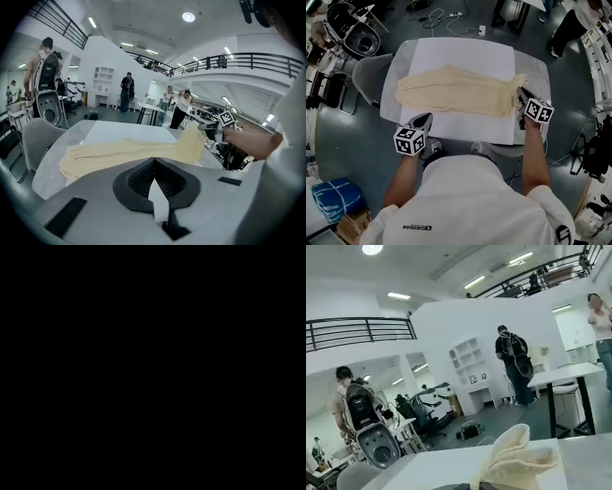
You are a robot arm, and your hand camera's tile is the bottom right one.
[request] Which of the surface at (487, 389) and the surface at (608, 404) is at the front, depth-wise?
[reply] surface at (608, 404)
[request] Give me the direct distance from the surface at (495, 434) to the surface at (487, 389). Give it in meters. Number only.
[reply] 2.11
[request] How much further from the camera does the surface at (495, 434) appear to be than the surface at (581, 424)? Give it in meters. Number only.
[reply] 0.85
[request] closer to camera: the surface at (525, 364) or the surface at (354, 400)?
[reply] surface at (354, 400)
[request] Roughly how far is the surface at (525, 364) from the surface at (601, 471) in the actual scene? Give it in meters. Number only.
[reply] 2.82
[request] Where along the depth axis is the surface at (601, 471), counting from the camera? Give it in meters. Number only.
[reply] 0.20
